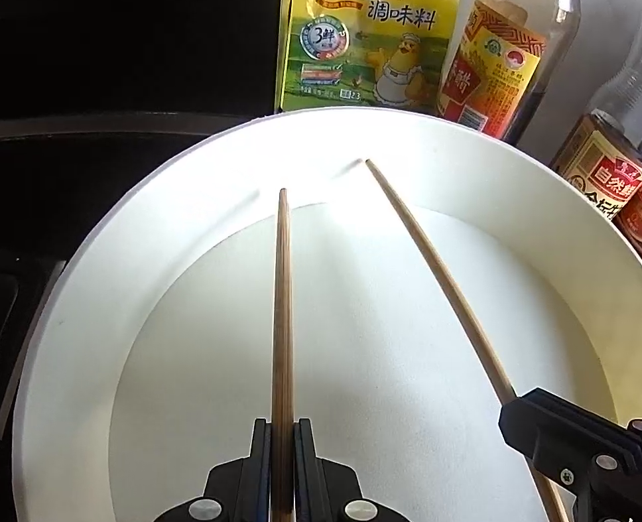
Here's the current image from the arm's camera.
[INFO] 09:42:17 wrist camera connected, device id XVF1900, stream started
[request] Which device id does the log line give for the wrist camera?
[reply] XVF1900
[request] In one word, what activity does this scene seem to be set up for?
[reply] Cooking
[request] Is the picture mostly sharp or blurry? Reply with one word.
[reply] Sharp
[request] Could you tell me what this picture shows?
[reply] Two wooden sticks held by black gripper parts reach over an empty round white container, with a yellow seasoning packet and labelled bottles behind it.
[request] How far does the long light-wood chopstick @ (282, 349) lie from the point of view of this shot in inches?
[reply] Approximately 5.4 in.
